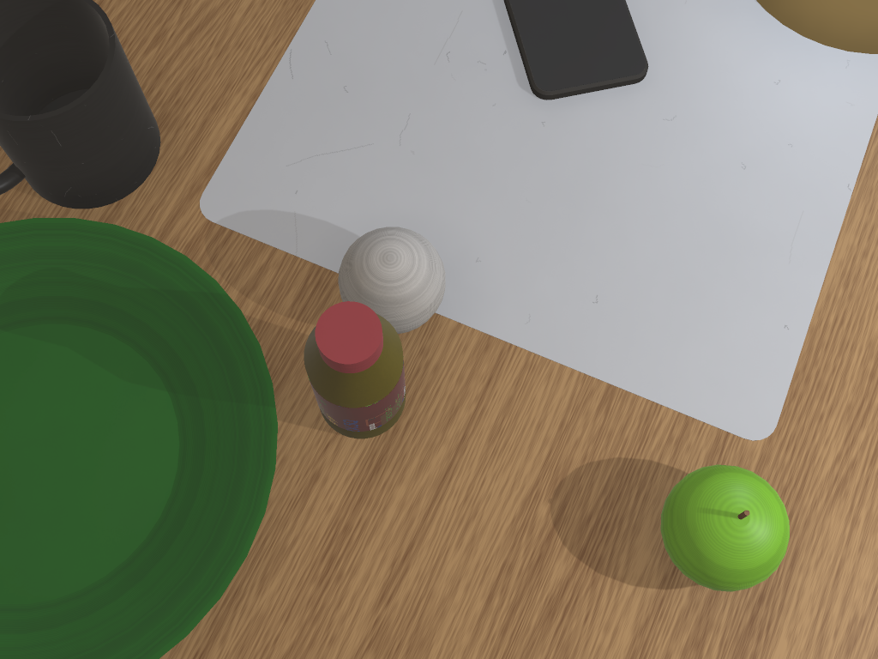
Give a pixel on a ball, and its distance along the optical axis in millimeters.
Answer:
(393, 276), 505 millimeters

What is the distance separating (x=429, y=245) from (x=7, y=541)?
0.853 ft

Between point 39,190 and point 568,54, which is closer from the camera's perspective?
point 39,190

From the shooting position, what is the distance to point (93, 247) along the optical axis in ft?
1.80

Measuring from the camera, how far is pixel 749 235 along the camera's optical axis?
0.58 m

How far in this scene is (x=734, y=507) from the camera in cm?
46.6

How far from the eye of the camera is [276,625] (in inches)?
19.62

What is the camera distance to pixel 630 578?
1.667 feet

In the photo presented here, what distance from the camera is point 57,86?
59.2cm

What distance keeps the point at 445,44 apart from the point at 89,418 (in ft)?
1.00

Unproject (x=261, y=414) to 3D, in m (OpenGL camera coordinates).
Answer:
(-0.090, -0.043, -0.513)

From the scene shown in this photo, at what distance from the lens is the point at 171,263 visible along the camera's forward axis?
54.2cm

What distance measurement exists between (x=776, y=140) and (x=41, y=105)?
43.5cm

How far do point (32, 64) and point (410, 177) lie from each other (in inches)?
8.71

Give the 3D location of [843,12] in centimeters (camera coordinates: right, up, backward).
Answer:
(23.8, 18.6, -59.4)

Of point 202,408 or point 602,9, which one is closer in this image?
point 202,408

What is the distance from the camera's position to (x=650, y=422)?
21.15 inches

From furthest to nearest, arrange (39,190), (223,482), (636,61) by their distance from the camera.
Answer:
(636,61), (39,190), (223,482)
